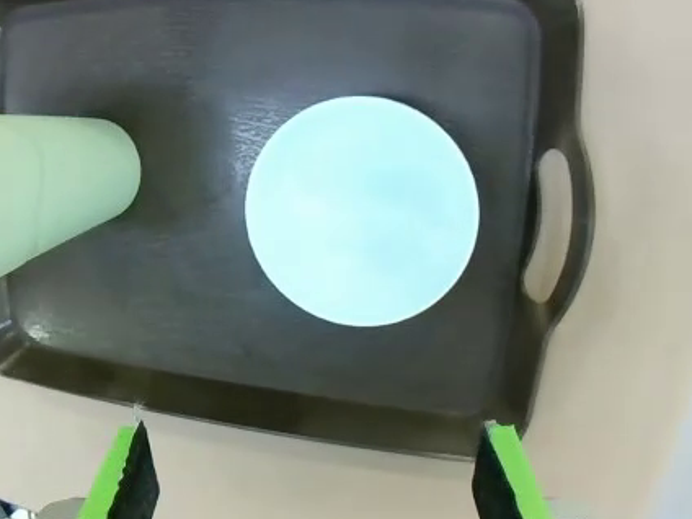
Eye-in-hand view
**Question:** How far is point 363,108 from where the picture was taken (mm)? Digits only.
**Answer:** 271

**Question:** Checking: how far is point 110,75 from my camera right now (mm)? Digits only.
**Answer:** 341

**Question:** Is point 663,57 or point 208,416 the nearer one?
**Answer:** point 663,57

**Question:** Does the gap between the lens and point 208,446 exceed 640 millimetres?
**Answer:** Nope.

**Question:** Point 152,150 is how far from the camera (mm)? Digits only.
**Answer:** 348

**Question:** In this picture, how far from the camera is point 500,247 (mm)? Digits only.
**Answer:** 333

